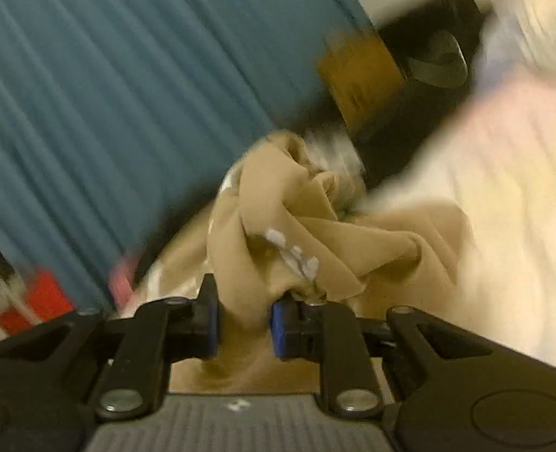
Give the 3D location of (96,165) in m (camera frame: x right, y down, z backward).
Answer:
(-0.643, -0.209, -1.319)

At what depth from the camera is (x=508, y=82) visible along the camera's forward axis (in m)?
0.575

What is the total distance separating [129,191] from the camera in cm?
137.6

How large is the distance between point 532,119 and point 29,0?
158.2 centimetres

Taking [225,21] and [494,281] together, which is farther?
[225,21]

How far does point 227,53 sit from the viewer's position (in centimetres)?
140.5

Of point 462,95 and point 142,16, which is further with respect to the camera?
point 142,16

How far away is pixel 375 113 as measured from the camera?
36.30 inches

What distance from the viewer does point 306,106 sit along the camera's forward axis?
60.54 inches

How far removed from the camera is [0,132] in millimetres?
1180

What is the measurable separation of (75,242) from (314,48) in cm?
121.0

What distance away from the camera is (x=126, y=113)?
1316 millimetres

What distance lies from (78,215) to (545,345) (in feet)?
4.648

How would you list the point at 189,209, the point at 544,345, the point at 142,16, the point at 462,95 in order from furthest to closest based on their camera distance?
the point at 142,16
the point at 189,209
the point at 462,95
the point at 544,345

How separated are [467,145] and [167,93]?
1.135m

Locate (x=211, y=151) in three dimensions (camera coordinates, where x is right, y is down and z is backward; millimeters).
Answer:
(-244, -273, -1447)

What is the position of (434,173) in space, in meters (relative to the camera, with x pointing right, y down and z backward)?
(0.217, -0.068, -0.523)

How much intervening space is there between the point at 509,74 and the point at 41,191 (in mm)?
1445

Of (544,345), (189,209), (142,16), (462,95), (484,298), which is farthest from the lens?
(142,16)

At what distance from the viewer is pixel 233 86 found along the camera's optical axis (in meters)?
1.416

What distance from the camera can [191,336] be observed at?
91mm

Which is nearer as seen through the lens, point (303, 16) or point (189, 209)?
point (189, 209)

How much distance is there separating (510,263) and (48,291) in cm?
113.2
